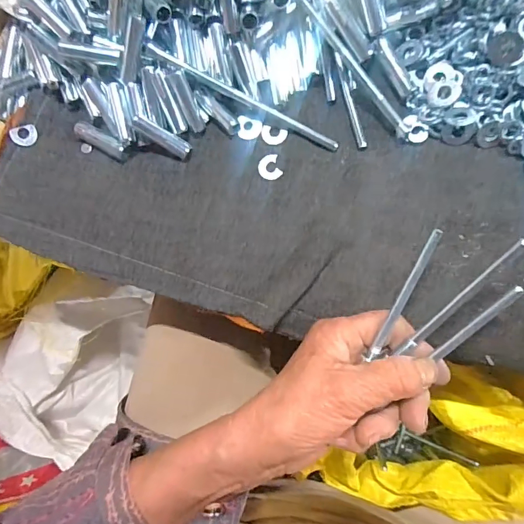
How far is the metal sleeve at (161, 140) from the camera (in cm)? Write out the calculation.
Edges: (131, 120), (189, 153)
Actual span ≈ 4.8 cm
Span in pixels = √((189 − 131)² + (153 − 120)²) = 67 px
Focal length ≈ 410 px
Distance from the camera = focal length × actual span ÷ span in pixels = 410 × 4.8 ÷ 67 = 29.4 cm
